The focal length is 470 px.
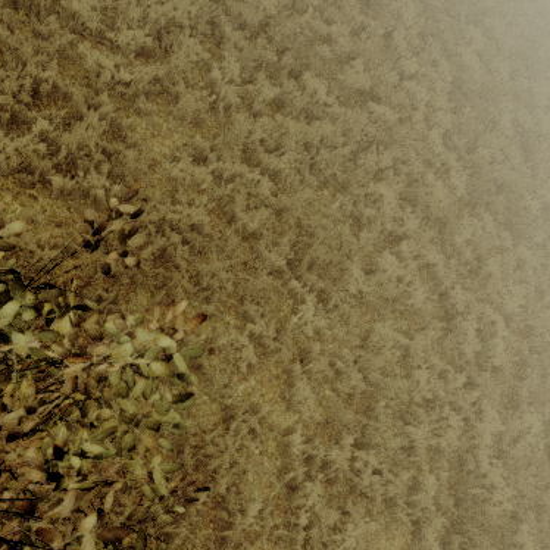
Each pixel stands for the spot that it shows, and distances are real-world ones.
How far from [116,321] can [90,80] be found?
451cm

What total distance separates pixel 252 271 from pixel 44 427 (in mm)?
3146

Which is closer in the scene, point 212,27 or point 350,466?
point 350,466

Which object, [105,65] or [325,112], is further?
[325,112]

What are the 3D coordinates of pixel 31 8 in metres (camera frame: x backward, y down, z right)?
(-5.69, -3.05, -2.72)

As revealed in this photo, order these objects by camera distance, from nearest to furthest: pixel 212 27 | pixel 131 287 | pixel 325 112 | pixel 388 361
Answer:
1. pixel 131 287
2. pixel 388 361
3. pixel 212 27
4. pixel 325 112

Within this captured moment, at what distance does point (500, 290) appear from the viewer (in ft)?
26.0

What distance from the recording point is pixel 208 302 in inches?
216

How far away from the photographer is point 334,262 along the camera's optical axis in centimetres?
598

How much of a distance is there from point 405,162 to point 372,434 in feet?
16.2

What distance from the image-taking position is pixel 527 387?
7.45 meters

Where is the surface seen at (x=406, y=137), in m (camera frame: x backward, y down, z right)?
(-8.27, -2.52, 2.43)

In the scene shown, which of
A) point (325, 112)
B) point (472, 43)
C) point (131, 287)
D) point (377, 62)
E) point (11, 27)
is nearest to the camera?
point (131, 287)

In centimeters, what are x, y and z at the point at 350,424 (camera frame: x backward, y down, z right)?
(-587, 186, 97)

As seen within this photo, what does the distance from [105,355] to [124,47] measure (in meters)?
4.81

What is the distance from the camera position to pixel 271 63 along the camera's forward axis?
24.0 feet

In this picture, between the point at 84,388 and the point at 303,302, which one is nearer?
the point at 84,388

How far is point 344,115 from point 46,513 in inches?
262

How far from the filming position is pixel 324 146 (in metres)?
7.05

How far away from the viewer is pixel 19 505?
2.14 m

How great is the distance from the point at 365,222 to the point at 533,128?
716 cm

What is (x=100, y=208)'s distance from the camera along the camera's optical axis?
5.22m

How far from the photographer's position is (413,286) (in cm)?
686
